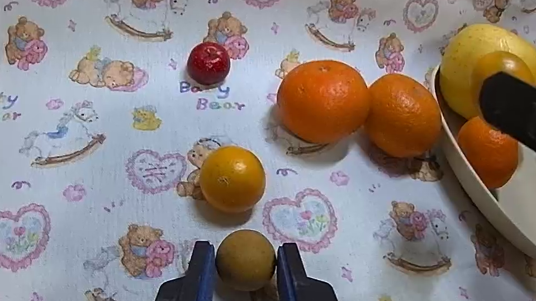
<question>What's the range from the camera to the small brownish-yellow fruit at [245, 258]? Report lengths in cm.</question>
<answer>11.8 centimetres</answer>
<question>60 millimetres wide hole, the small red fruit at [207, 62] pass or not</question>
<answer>yep</answer>
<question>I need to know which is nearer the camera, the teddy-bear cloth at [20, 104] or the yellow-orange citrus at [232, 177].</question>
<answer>the yellow-orange citrus</answer>
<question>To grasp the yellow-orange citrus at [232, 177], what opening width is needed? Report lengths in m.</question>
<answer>0.028 metres</answer>
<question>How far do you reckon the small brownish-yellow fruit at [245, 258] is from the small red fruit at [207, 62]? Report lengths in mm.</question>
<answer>121 millimetres</answer>
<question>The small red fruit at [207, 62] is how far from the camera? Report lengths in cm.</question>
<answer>19.3 centimetres</answer>
